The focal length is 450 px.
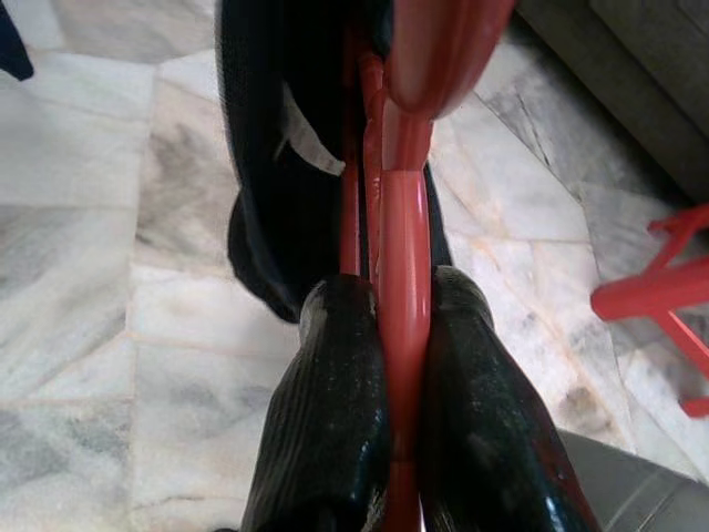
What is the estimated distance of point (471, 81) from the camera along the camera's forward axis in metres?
0.06

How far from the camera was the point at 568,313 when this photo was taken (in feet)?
3.10

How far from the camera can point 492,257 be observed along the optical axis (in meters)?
0.94

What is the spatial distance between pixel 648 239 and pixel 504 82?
51.9 centimetres

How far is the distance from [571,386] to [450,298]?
0.94 meters

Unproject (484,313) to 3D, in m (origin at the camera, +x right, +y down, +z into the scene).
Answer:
(0.021, 0.008, 0.076)

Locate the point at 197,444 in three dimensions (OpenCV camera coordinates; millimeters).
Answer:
(-248, 276, 678)

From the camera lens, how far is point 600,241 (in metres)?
1.03

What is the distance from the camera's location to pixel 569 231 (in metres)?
1.02

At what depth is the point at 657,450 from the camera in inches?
35.14

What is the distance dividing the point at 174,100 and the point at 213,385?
541 mm

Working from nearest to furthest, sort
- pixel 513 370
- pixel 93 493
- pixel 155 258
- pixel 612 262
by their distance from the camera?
pixel 513 370
pixel 93 493
pixel 155 258
pixel 612 262

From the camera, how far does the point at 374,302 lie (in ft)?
0.26

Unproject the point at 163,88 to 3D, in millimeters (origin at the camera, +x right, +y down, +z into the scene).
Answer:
(-379, -339, 855)

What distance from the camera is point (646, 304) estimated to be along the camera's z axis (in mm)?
856

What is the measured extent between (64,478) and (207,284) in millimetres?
336

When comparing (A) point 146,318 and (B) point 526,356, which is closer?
(A) point 146,318

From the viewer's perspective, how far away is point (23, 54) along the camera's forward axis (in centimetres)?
75.6

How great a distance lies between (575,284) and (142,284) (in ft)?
2.83

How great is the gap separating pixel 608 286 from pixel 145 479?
0.94m

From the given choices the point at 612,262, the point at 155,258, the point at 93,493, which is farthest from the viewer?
the point at 612,262

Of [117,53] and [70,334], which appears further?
[117,53]

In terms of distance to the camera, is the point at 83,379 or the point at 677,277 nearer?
the point at 83,379
